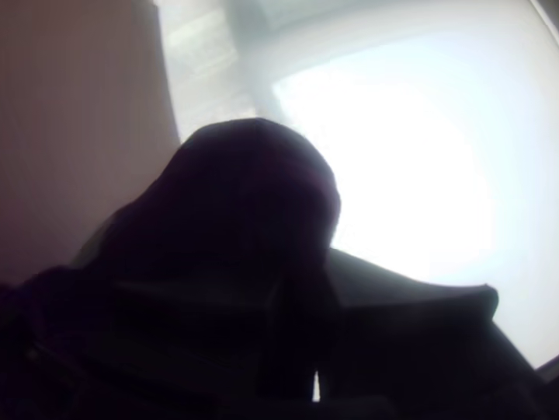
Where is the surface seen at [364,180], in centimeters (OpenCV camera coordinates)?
(18.7, -6.4, 56.6)

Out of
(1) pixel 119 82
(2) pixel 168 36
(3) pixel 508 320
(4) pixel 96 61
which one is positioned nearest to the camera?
(4) pixel 96 61

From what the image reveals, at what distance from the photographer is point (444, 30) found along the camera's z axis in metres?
0.50

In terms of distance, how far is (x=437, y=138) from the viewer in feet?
1.74

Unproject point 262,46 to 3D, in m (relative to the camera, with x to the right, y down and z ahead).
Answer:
(-0.054, -0.416, 0.593)

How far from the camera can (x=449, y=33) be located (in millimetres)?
500

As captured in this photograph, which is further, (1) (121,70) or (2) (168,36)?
(2) (168,36)

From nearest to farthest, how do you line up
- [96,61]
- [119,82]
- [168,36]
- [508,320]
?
[96,61], [119,82], [508,320], [168,36]

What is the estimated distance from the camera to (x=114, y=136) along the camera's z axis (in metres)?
0.31

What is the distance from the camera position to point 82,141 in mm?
248

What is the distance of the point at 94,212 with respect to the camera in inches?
9.79

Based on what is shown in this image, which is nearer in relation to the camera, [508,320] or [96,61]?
[96,61]

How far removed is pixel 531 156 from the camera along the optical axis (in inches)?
18.61

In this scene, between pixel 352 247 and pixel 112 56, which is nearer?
pixel 112 56

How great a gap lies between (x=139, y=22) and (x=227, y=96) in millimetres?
295

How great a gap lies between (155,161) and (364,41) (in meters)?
0.56

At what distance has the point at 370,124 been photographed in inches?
21.97

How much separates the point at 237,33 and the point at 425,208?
658mm

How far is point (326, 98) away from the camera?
57.2cm

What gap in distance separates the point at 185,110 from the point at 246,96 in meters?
0.17

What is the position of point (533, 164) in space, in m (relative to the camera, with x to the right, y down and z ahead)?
(0.692, -0.099, 0.472)

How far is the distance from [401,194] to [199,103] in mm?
543

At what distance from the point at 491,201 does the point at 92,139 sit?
31.56 inches
